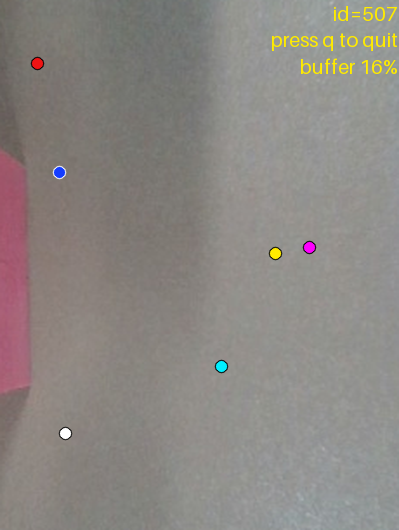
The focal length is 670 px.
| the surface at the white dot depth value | 7 inches |
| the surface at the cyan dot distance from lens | 7 inches |
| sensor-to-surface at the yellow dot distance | 7 inches |
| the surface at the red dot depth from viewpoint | 7 inches |
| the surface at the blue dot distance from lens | 7 inches |
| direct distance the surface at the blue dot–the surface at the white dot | 3 inches |
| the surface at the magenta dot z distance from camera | 7 inches |
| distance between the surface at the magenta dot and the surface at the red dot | 3 inches |
